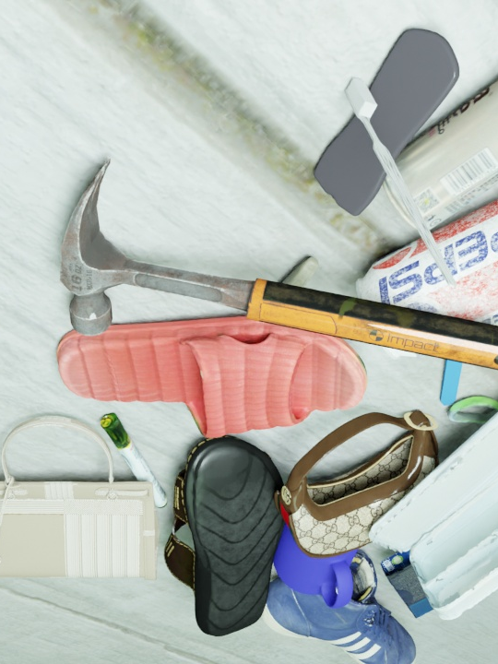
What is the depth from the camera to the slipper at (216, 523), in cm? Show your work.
Edges: (238, 437), (208, 634)
Actual size across the line of sight: about 19.8 cm
Size in the image = sqrt((238 - 208)^2 + (634 - 437)^2) = 199 px
Focal length: about 850 px
Depth = focal length * actual size / size in the image = 850 * 19.8 / 199 = 84.6 cm
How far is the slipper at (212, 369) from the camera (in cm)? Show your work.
Edges: (67, 386), (364, 367)
Actual size across the line of sight: about 23.3 cm
Size in the image = sqrt((364 - 67)^2 + (386 - 367)^2) = 298 px
Depth = focal length * actual size / size in the image = 850 * 23.3 / 298 = 66.5 cm
